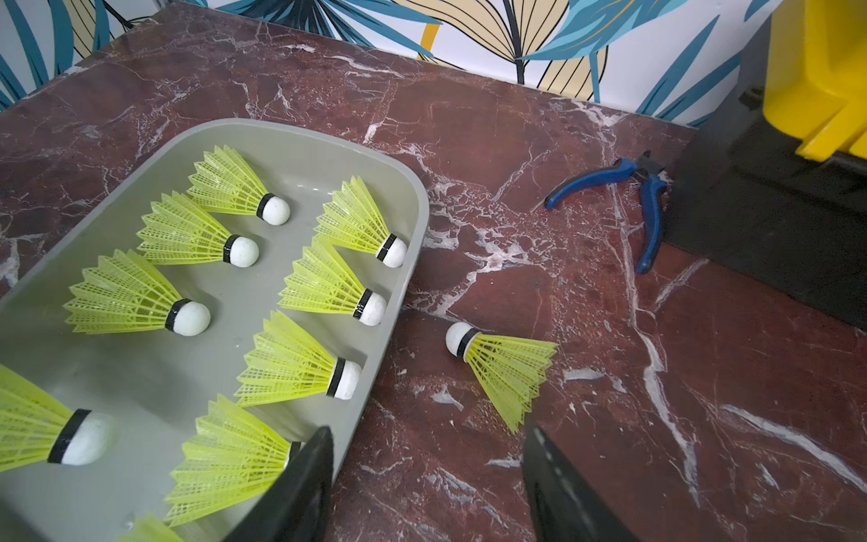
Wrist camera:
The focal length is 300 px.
(1) Suppose a depth sensor's output is colored so far things are bright and near things are dark. Which of the pliers at column 652, row 210 or the shuttlecocks at column 299, row 366 shows up brighter?
Solution: the pliers
(2) If a robot mixed up left and right and fetched what it thought was the right one of the shuttlecocks at column 299, row 366 and the pliers at column 652, row 210 in this image, which would it bring, the shuttlecocks at column 299, row 366 or the pliers at column 652, row 210?
Solution: the shuttlecocks
(3) If a gripper meant to grasp the leftmost of the shuttlecocks at column 299, row 366 or the loose shuttlecock at column 504, row 371 in the image slipped onto the other one, which did it end up grasping?
Solution: the loose shuttlecock
(4) Suppose a cable pulls the pliers at column 652, row 210 and the shuttlecocks at column 299, row 366 toward the lens at the same speed. Does the shuttlecocks at column 299, row 366 arrive first?
Solution: yes
(5) Pushing the pliers at column 652, row 210 rightward: does that bring it nearer the image centre?
Solution: no
